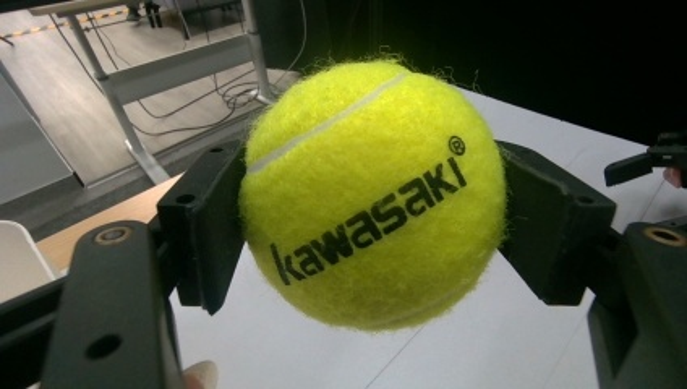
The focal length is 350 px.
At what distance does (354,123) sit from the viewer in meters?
0.060

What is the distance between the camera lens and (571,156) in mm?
472

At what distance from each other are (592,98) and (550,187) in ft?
3.699

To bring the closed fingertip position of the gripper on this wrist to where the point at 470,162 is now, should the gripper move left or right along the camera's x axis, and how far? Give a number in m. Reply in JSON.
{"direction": "right", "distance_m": 0.018}

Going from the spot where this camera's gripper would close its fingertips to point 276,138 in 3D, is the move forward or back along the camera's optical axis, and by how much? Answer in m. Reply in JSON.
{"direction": "back", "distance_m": 0.041}

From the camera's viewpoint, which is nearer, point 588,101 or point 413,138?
point 413,138

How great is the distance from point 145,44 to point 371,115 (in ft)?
12.025

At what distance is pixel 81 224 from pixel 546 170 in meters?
0.532

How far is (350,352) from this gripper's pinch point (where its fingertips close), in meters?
0.222

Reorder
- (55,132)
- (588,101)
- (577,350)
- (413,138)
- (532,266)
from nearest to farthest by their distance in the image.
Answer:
(413,138) → (532,266) → (577,350) → (588,101) → (55,132)

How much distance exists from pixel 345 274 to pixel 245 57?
82.35 inches

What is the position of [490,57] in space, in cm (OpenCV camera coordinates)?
(52.2, -48.7, 124.2)

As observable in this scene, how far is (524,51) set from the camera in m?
1.110

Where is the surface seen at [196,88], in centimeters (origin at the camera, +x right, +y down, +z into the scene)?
(-97.9, -71.2, 234.6)

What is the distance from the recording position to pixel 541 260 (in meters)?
0.079

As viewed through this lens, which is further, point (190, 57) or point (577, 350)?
point (190, 57)

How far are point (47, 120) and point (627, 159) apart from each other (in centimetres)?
272.1

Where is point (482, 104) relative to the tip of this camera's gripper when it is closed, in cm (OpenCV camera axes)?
(23.1, -14.8, 48.7)

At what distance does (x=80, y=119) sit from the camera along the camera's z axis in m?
2.082

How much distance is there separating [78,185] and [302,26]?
1.313m

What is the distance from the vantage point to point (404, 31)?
151.4 cm

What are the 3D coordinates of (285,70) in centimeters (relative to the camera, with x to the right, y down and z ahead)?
(-37.3, -81.2, 229.8)

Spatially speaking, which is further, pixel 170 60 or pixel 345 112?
pixel 170 60

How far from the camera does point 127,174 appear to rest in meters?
1.632

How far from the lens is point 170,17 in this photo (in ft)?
11.698

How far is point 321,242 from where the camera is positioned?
0.061 metres

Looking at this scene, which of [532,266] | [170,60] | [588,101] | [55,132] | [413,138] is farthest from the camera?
[55,132]
